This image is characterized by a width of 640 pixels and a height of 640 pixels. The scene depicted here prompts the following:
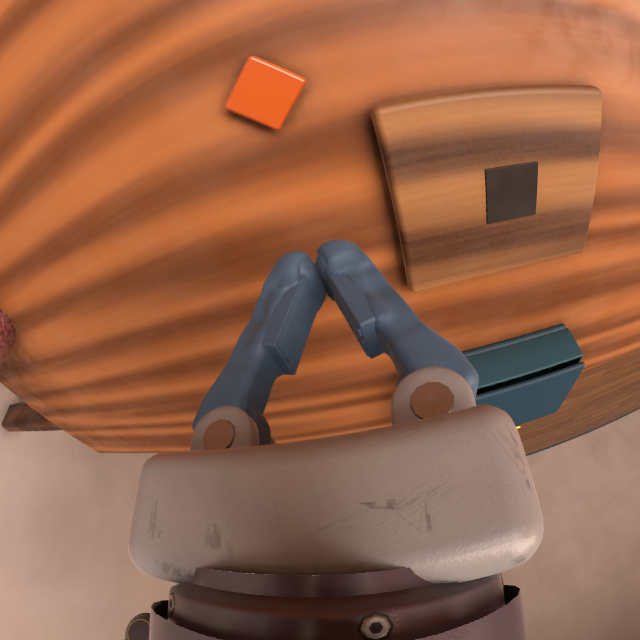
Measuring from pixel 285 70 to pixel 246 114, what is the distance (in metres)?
0.028

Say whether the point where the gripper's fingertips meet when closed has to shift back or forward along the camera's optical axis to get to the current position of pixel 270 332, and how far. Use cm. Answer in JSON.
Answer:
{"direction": "back", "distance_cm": 2.8}

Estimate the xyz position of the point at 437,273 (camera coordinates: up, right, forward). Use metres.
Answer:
(0.029, 0.073, 0.195)

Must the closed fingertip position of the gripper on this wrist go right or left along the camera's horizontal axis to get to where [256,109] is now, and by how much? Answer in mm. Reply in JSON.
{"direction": "left", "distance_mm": 29}

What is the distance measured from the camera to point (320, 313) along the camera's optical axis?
233 millimetres

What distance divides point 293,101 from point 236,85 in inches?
1.08

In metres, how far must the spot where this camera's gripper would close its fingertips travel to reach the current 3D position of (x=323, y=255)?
0.015

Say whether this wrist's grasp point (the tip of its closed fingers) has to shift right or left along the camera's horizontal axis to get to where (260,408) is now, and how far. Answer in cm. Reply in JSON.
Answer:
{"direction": "left", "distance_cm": 1.7}

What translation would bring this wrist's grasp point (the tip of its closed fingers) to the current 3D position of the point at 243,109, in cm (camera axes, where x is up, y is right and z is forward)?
(7.7, -3.5, 0.5)

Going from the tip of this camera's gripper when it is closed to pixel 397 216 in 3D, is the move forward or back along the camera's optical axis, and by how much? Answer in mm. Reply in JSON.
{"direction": "forward", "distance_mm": 47}

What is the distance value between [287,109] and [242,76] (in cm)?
2.7

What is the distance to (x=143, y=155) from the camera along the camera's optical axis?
0.472 feet

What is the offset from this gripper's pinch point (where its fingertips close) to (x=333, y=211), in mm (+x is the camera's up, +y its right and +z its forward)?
(41, 7, 55)

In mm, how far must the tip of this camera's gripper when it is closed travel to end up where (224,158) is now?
86

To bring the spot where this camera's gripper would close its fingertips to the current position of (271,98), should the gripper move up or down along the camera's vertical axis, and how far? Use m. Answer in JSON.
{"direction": "up", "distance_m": 0.081}

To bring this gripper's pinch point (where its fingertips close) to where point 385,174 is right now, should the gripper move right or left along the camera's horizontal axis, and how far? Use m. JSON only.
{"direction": "right", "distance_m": 0.035}

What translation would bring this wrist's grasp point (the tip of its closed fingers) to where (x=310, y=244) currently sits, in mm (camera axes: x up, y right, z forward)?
(25, -6, 71)

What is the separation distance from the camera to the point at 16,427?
562 mm

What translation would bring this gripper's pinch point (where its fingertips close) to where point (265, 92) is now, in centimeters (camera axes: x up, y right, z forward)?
(8.3, -2.5, 0.0)

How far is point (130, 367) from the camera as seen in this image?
0.277 m
